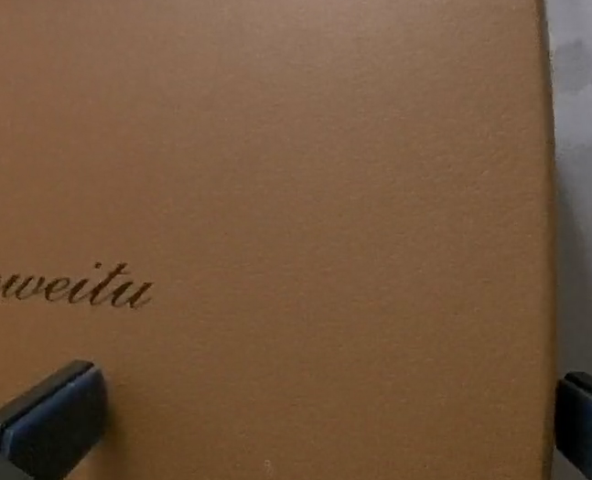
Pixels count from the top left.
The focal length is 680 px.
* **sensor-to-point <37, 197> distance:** 164 millimeters
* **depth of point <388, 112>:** 137 millimeters
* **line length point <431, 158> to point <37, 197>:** 97 millimeters
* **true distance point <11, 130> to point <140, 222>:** 56 millimeters
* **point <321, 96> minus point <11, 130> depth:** -32 millimeters
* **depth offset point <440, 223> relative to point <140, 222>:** -24 millimeters
